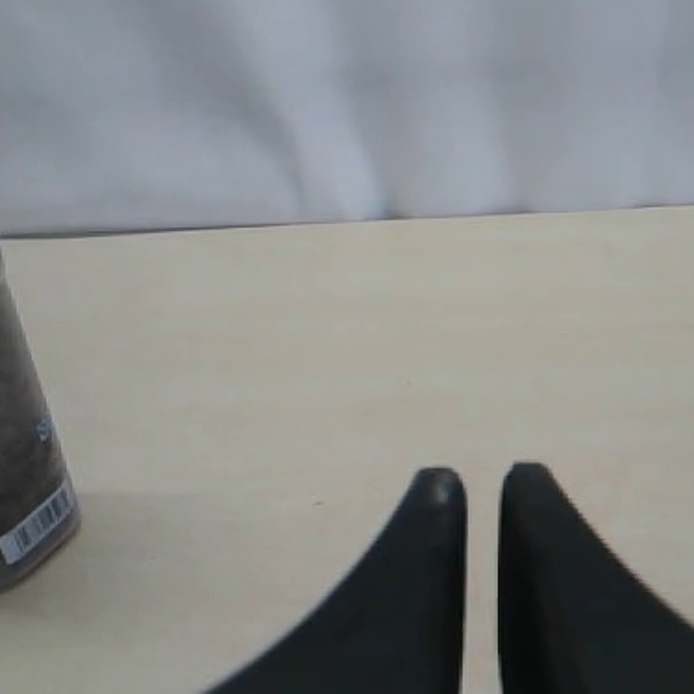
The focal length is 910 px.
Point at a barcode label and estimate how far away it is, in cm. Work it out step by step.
Location: (52, 513)
Edge pixels: (3, 554), (73, 494)
Size in pixels = √((73 - 3)² + (554 - 494)²) = 92 px
Real size ≈ 3.9 cm
Distance = focal length × real size / size in pixels = 910 × 3.9 / 92 = 38.6 cm
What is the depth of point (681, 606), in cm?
35.3
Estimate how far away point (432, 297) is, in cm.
59.2
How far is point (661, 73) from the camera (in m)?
0.607
